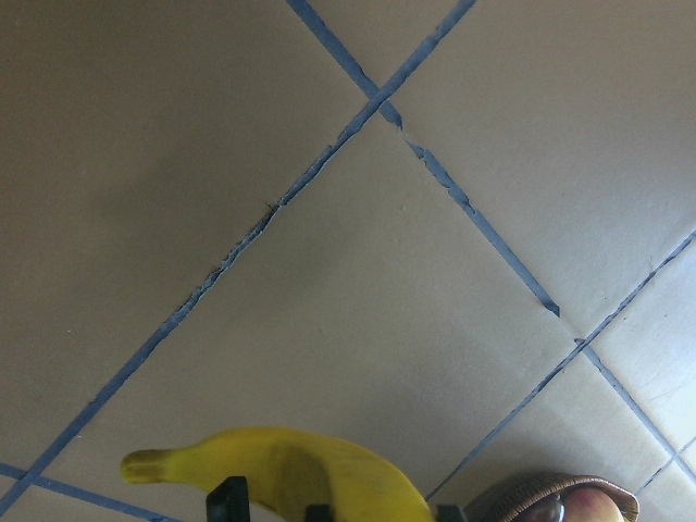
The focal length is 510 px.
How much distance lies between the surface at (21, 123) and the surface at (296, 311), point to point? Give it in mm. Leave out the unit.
228
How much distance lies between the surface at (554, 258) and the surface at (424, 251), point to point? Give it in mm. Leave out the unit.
152
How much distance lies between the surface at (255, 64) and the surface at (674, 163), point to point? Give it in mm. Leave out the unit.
432
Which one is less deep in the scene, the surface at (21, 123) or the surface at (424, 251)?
surface at (21, 123)
